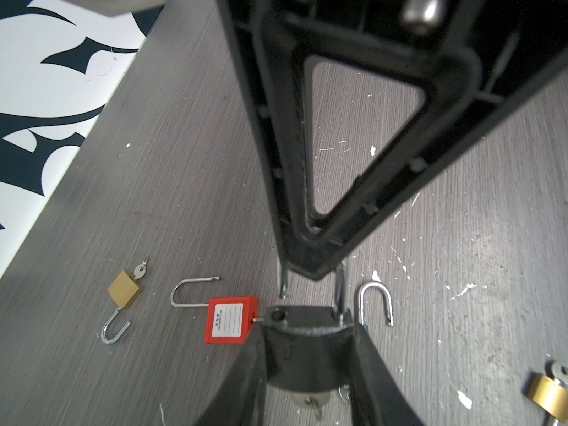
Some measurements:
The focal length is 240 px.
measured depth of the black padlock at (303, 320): 3.4 inches
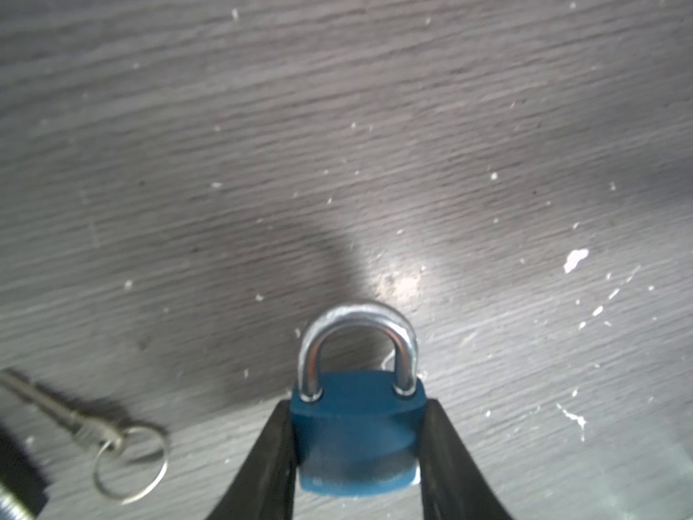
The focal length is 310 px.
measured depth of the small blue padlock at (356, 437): 3.3 inches
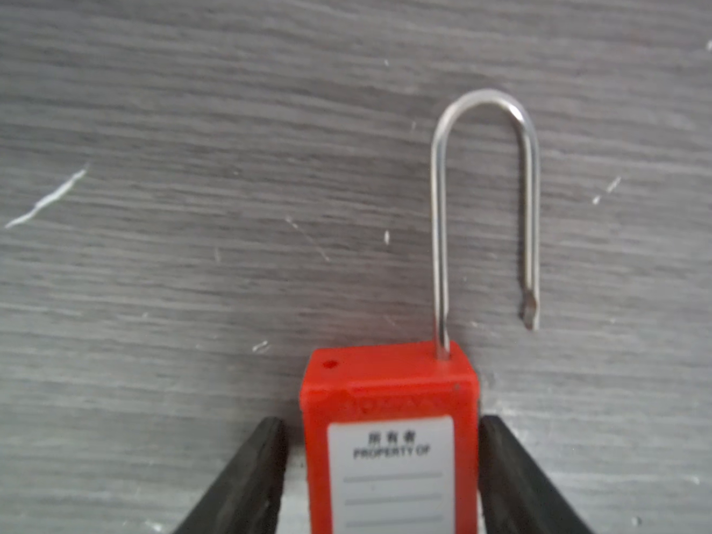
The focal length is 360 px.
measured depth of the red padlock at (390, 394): 3.1 inches
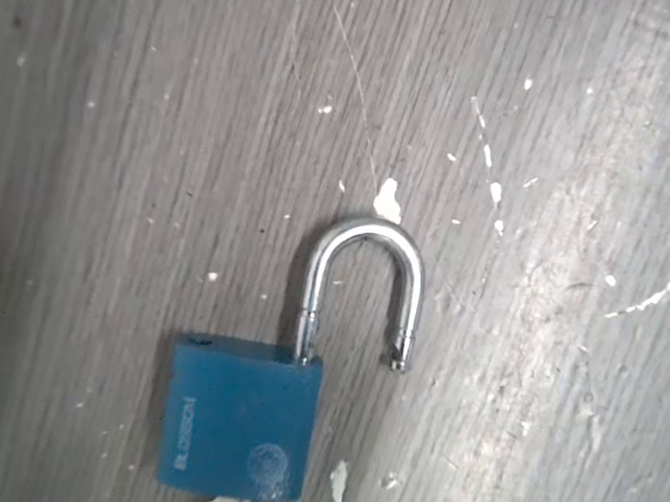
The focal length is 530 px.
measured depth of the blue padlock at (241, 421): 5.0 inches
